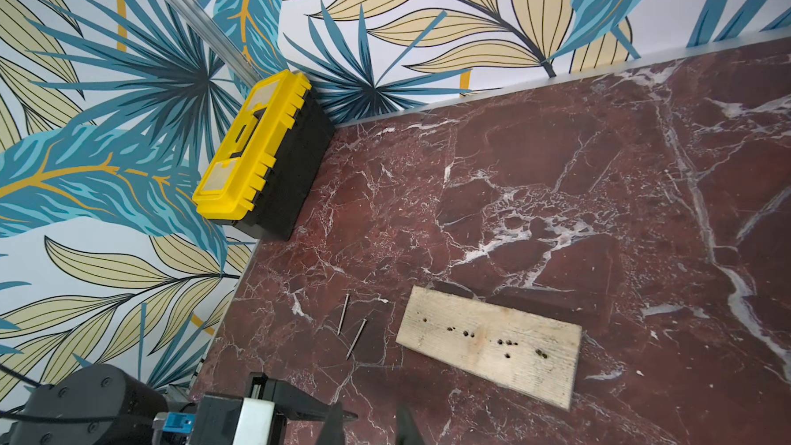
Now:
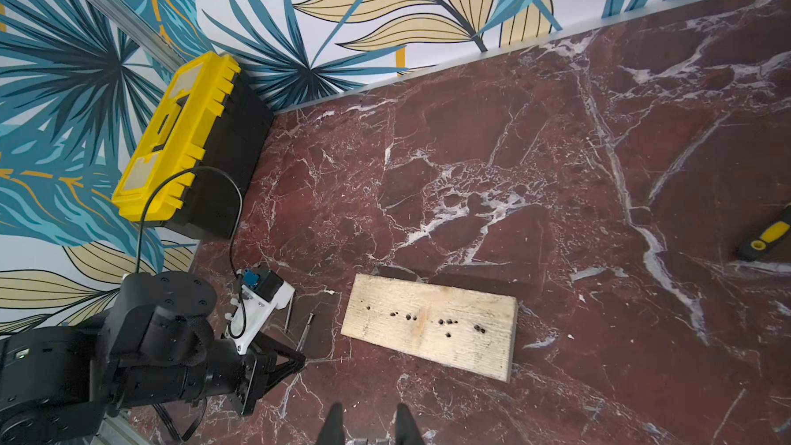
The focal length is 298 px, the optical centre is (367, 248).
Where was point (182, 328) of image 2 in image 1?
moved
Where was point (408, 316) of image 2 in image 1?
[465, 333]
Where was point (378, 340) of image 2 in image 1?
[434, 353]
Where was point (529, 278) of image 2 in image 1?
[595, 308]
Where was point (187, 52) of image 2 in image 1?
[264, 69]
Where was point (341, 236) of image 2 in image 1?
[397, 248]
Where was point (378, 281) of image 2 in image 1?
[436, 295]
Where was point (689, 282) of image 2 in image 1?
[782, 331]
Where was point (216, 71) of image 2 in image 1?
[290, 87]
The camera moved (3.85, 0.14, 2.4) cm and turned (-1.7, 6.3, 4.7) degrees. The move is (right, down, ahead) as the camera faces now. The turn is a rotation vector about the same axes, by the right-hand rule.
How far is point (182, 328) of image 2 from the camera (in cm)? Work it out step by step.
In image 1: it moved, so can't triangulate
Depth ≈ 25.5 cm
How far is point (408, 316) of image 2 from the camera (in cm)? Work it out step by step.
In image 1: (465, 333)
Lens distortion: small
Without the rotation = (465, 333) rotated by (1.7, -6.3, -4.7) degrees = (435, 314)
Shift in x = 435 − 408 = 27 px
Pixels from centre = 435 − 367 = 68 px
Depth = (focal length × move right − pixels from centre × move ahead) ÷ shift = (298 × 3.85 − 68 × 2.4) ÷ 27 = (1147.3 − 163.2) ÷ 27 = 984.1 ÷ 27 = 36.4 cm
